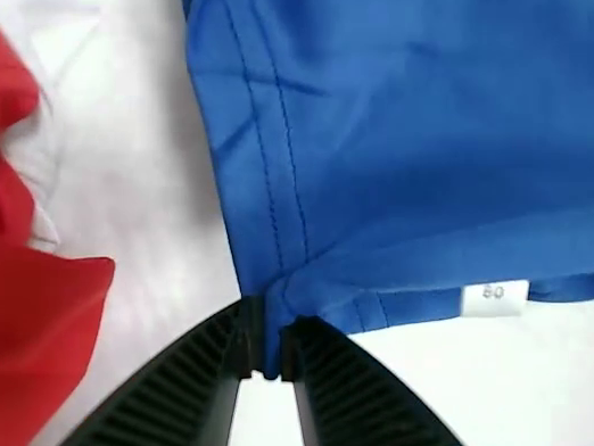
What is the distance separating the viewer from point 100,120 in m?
0.15

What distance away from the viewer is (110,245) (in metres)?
0.16

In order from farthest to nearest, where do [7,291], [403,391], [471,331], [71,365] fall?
[471,331]
[71,365]
[7,291]
[403,391]

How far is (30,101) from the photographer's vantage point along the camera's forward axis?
12.4cm

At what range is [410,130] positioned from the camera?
0.468 ft

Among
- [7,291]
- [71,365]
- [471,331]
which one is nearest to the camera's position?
[7,291]

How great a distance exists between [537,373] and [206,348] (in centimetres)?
12.2

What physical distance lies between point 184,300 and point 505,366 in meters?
0.11

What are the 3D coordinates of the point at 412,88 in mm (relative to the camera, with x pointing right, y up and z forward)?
(32, 37, 143)

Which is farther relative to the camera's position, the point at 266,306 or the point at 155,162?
the point at 155,162

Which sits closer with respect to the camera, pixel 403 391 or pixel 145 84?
pixel 403 391

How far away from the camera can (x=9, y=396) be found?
0.13 metres

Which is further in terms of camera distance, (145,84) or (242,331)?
(145,84)

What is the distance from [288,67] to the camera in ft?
0.45

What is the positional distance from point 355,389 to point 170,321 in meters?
0.09

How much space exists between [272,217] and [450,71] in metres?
0.06

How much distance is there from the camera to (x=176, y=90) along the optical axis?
14.6 centimetres

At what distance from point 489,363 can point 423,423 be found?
0.320ft

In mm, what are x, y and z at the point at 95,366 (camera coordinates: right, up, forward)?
(-70, -50, 176)

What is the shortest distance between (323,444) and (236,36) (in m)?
0.10

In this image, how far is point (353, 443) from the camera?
84 millimetres

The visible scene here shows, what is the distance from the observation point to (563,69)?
0.14 m

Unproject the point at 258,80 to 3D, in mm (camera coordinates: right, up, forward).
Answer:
(-10, 38, 137)
